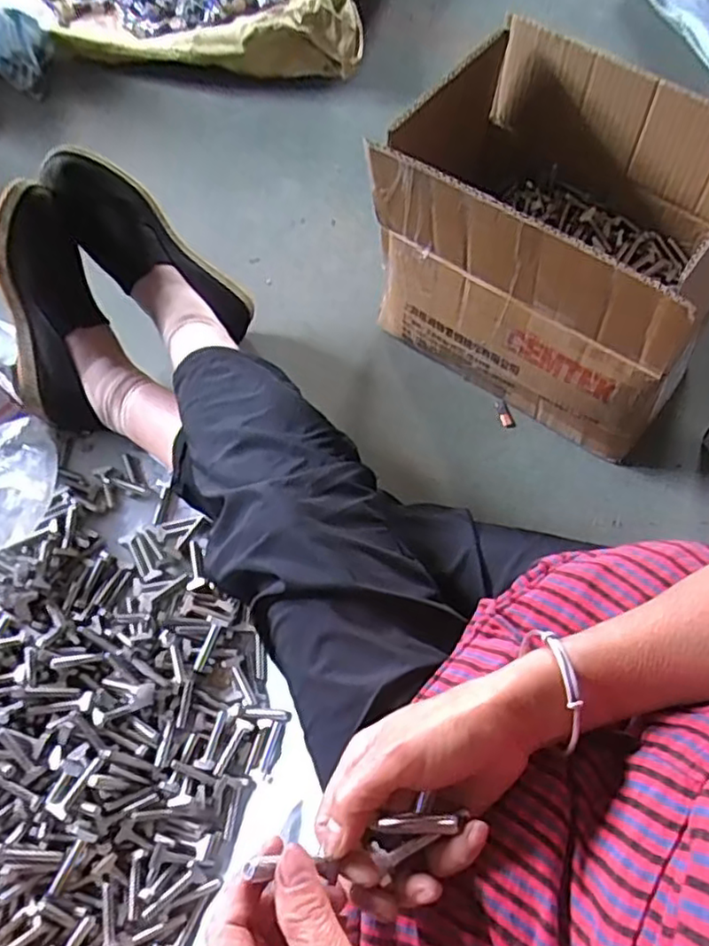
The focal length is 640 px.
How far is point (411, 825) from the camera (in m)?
0.32
